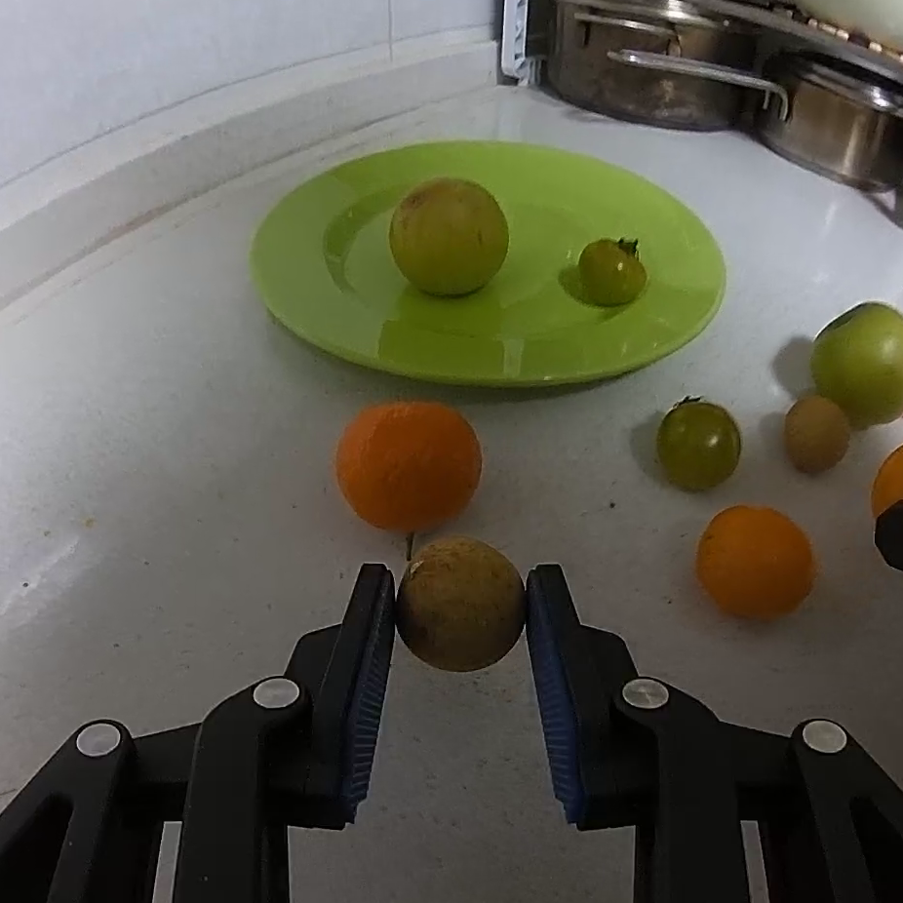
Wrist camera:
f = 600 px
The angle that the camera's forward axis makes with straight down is 40 deg.
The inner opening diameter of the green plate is 8 inches.
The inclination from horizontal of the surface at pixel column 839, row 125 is 86 deg.
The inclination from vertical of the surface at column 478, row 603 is 74 deg.
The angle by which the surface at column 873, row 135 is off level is 84 deg.
